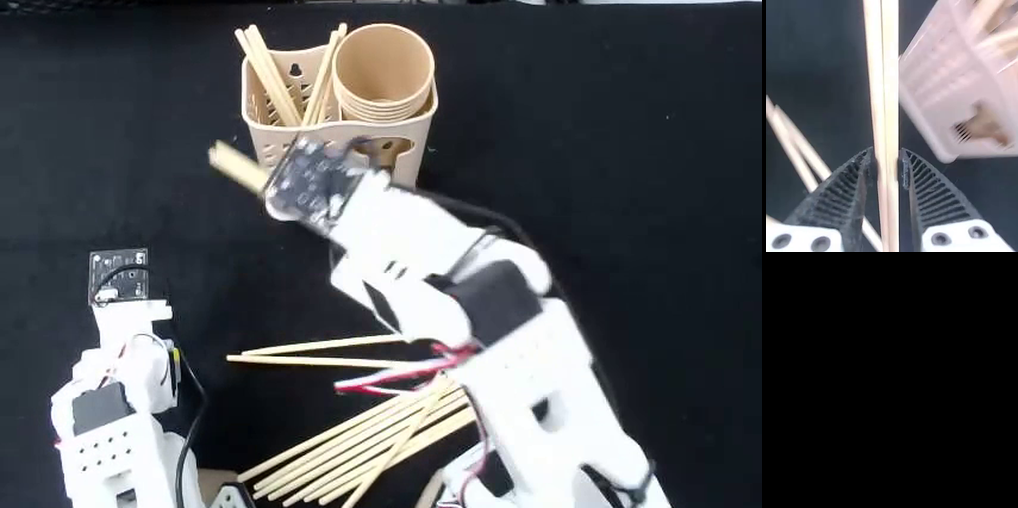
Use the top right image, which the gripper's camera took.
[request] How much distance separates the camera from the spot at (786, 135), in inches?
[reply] Approximately 10.0in
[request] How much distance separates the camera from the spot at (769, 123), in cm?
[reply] Approximately 25.2cm
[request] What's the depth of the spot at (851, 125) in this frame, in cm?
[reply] Approximately 27.5cm
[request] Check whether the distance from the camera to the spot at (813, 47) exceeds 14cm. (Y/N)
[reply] Y
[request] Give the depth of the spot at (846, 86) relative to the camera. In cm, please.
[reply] Approximately 28.0cm
